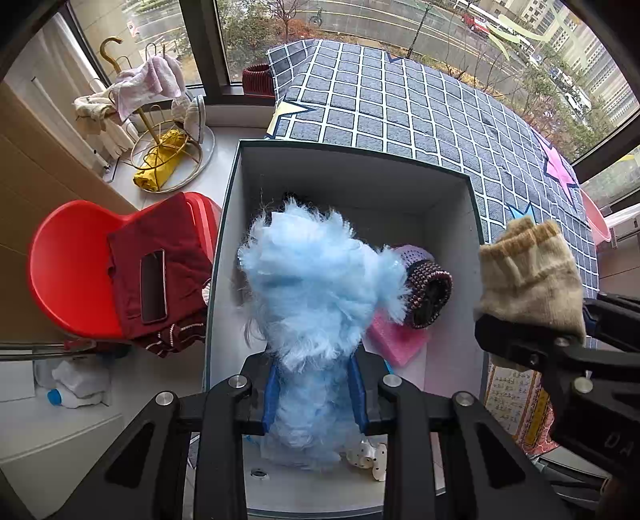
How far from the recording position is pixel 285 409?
9.1 centimetres

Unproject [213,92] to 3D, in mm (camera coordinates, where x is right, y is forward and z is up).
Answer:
(-392, 709, 704)

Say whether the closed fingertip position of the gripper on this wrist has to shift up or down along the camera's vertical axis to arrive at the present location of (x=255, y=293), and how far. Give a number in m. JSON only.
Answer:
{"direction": "up", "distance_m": 0.027}

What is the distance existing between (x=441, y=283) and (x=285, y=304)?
0.148 meters

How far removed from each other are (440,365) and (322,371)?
0.589 ft

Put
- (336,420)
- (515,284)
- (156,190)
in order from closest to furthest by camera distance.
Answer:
(515,284), (336,420), (156,190)

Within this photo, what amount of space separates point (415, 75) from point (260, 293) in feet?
1.637

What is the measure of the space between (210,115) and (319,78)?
780 mm

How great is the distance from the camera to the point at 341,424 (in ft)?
0.346

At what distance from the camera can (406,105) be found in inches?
12.20

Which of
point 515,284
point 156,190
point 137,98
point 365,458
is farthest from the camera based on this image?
point 156,190

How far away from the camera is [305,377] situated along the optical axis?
0.289 feet

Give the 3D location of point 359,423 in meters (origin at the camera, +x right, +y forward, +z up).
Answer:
(0.015, 0.069, -0.050)

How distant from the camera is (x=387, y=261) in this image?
10.3 centimetres

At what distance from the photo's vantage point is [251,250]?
0.088 metres

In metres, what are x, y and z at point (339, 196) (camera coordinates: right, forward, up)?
(0.025, 0.238, 0.077)

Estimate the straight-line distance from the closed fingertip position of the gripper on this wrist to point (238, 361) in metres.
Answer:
0.120

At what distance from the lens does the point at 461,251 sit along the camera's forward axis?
0.192m

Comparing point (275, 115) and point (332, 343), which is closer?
point (332, 343)

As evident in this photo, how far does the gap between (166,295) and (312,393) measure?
471mm

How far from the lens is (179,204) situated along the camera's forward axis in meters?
0.492

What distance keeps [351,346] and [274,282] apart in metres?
0.039

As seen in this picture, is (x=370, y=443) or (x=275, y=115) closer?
(x=370, y=443)

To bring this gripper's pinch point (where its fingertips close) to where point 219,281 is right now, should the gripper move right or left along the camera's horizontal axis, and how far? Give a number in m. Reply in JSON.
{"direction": "left", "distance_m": 0.061}

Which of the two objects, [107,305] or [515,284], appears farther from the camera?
[107,305]

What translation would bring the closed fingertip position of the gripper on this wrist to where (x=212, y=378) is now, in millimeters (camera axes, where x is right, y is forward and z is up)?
(-64, 5, -31)

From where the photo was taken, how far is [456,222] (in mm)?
200
